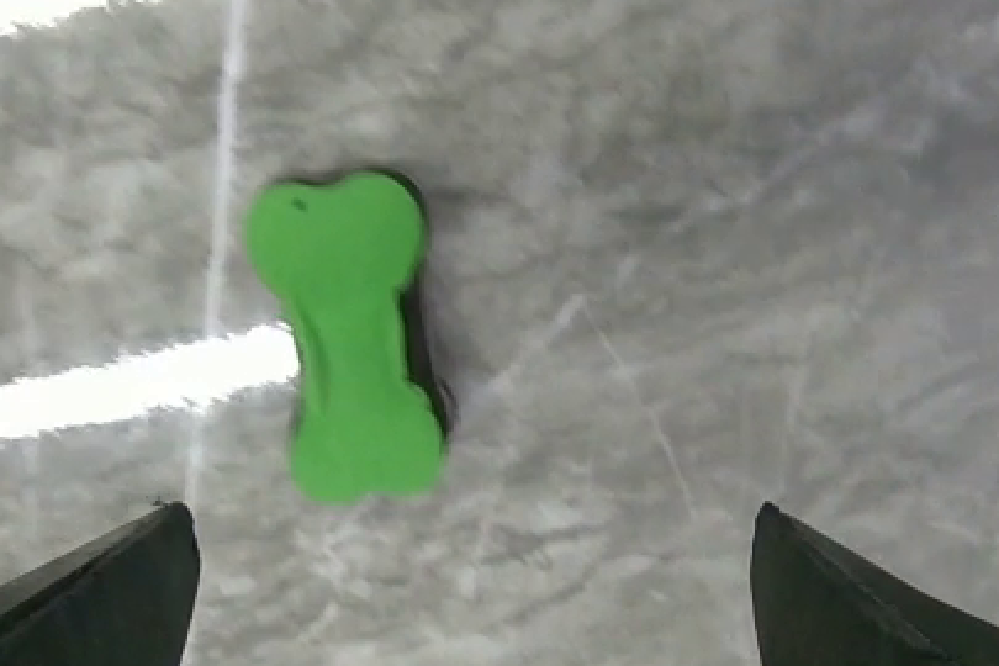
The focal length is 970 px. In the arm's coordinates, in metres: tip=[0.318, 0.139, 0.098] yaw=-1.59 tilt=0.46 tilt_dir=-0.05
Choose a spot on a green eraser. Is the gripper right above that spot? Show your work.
Green eraser: pixel (331, 247)
Going straight down, the gripper lands at: (478, 343)
Offset right in the picture ≈ -0.031 m
Offset up in the picture ≈ 0.028 m
Picture right, in the arm's axes = (cos(yaw), sin(yaw)) = (cos(-1.59), sin(-1.59)) = (-0.019, -1.000)
Picture up, in the arm's axes = (-sin(yaw), cos(yaw)) = (1.000, -0.019)
Move = offset right × picture right + offset up × picture up = -0.031 × (-0.019, -1.000) + 0.028 × (1.000, -0.019) = (0.029, 0.030) m
New position = tip + move = (0.318, 0.139) + (0.029, 0.030) = (0.347, 0.169) m
Length of the move = √(0.029² + 0.030²) = 0.042 m
Lined up (within 0.02 m)? 0.042 ≥ 0.02, so no
